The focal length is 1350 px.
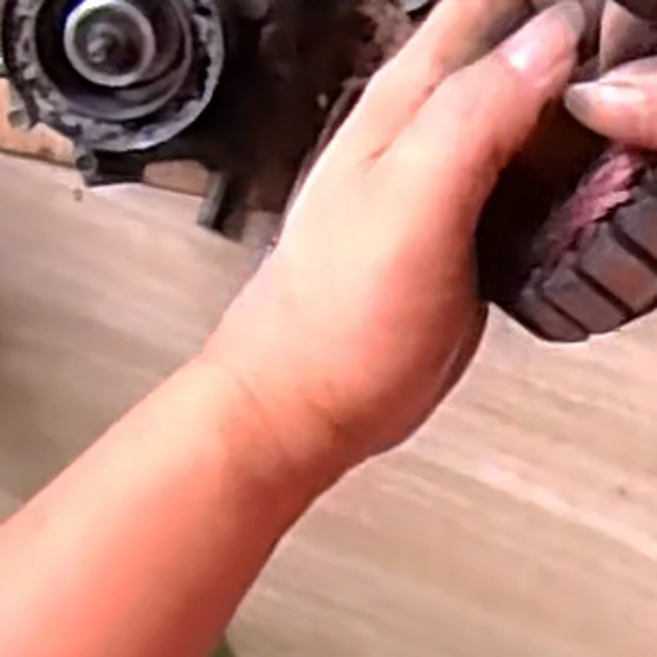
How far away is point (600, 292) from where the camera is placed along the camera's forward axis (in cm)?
29.4

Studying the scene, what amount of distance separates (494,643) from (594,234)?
0.464 meters

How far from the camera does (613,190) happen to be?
292 millimetres

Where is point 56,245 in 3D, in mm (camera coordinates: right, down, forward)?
(-142, -44, 716)

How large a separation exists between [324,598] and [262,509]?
42.8cm

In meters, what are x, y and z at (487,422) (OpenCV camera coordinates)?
(0.085, 0.049, 0.719)

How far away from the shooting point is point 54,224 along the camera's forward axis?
714 mm

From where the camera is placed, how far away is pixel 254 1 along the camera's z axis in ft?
1.826

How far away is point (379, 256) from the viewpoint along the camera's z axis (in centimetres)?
28.5

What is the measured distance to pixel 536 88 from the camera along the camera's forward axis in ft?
0.920

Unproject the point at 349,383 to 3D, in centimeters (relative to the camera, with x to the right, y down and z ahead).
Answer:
(0.5, 1.2, 29.5)

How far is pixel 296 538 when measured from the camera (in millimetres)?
724

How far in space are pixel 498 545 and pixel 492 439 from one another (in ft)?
0.180

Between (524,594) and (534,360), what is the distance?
121mm

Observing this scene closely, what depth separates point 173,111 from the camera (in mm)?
542

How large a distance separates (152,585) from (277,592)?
1.425 ft

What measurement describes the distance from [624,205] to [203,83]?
0.929ft

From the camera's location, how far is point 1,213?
2.358 ft

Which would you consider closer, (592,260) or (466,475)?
(592,260)
